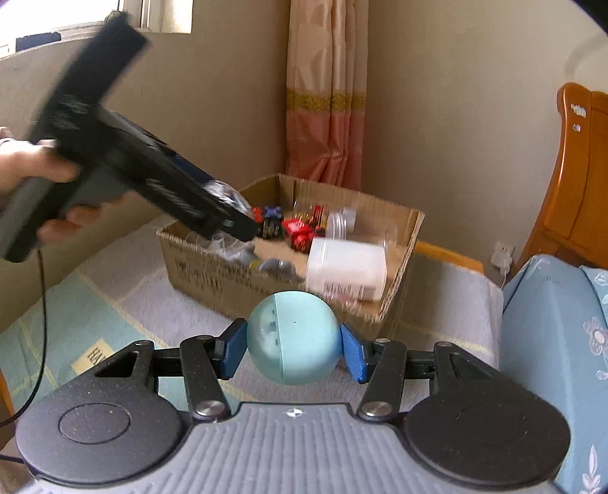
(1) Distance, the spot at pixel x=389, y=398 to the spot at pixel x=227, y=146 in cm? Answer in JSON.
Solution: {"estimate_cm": 72.0}
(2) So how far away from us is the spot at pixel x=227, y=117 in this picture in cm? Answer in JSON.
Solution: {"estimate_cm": 63.1}
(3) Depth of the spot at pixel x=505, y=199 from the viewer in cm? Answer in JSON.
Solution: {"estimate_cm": 82.6}
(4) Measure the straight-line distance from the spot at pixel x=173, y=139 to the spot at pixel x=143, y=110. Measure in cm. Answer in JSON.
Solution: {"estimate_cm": 10.4}
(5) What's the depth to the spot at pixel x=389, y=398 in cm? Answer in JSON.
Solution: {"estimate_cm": 6.0}
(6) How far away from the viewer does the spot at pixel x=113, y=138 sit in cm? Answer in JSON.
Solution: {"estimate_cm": 11.0}
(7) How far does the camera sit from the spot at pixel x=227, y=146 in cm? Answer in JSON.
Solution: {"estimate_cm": 67.1}
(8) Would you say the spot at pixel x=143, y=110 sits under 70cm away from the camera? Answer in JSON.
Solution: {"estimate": true}
